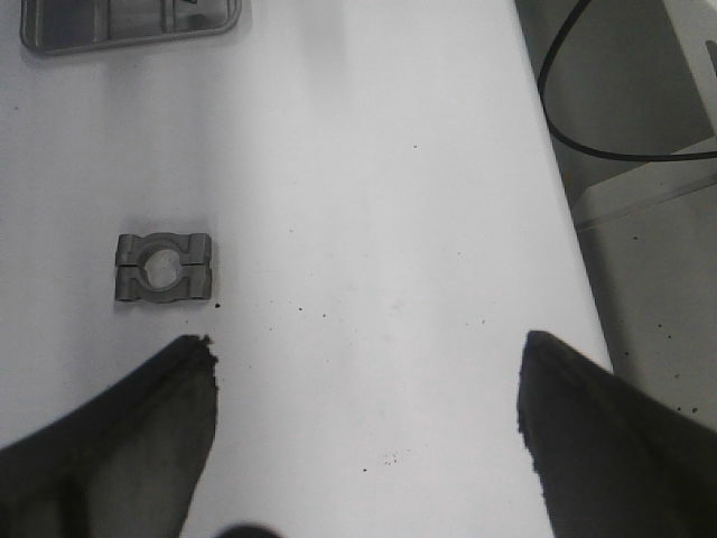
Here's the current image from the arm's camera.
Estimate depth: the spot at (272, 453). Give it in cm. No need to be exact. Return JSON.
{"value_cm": 29}
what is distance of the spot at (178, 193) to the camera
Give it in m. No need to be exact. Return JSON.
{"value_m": 0.34}
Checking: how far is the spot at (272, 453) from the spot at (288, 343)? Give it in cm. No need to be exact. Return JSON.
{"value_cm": 6}
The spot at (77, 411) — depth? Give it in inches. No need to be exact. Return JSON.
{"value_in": 3}
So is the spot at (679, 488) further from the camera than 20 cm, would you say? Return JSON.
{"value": false}
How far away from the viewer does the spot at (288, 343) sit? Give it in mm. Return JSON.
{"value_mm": 310}
